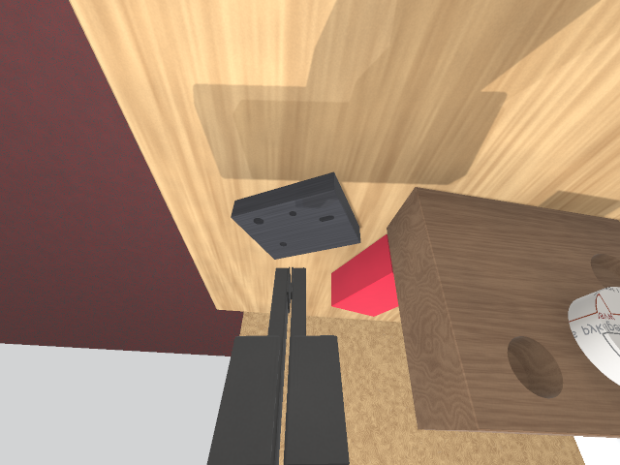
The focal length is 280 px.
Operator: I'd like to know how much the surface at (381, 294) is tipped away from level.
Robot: 0 deg
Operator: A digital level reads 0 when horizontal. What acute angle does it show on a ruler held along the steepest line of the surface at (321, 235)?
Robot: 0 deg
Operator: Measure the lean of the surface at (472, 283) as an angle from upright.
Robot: 0 deg
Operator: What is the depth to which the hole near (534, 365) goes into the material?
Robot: 0.018 m
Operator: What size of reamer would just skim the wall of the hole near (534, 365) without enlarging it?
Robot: 0.024 m
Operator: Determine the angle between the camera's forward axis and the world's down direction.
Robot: 55 deg
